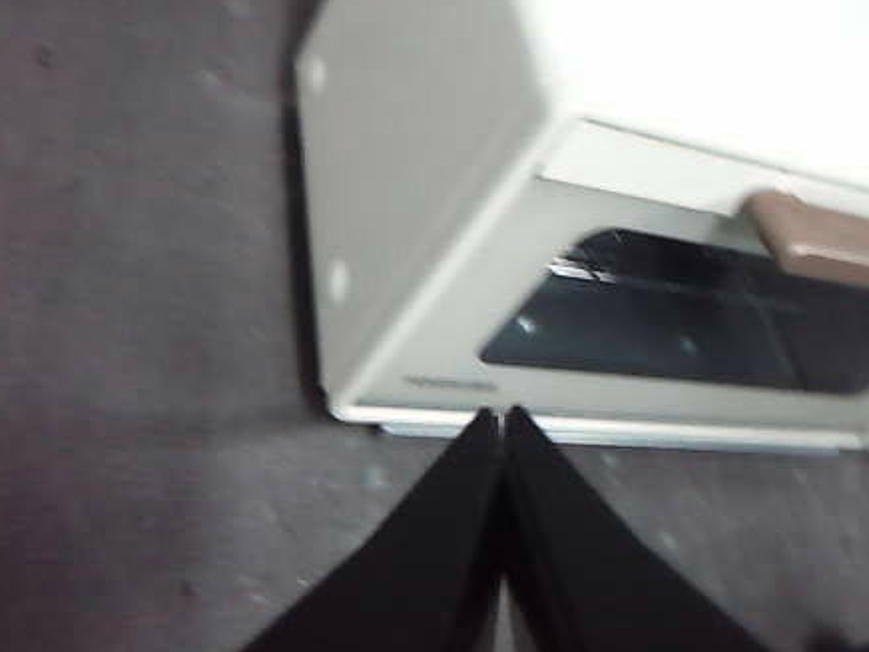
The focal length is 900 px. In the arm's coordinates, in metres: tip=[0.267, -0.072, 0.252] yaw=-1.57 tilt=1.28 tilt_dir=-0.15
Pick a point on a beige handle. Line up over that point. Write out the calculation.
Beige handle: pixel (814, 242)
Where the gripper would land: below the image
Offset right in the image ≈ 0.120 m
Offset up in the image ≈ 0.131 m
Image right, in the arm's axes = (cos(yaw), sin(yaw)) = (cos(-1.57), sin(-1.57)) = (0.001, -1.000)
Image up, in the arm's axes = (-sin(yaw), cos(yaw)) = (1.000, 0.001)
Move = offset right × image right + offset up × image up = 0.120 × (0.001, -1.000) + 0.131 × (1.000, 0.001) = (0.131, -0.120) m
New position = tip + move = (0.267, -0.072) + (0.131, -0.120) = (0.398, -0.192) m
Length of the move = √(0.131² + (-0.120)²) = 0.178 m
Already lined up (within 0.02 m)? 0.178 ≥ 0.02, so no
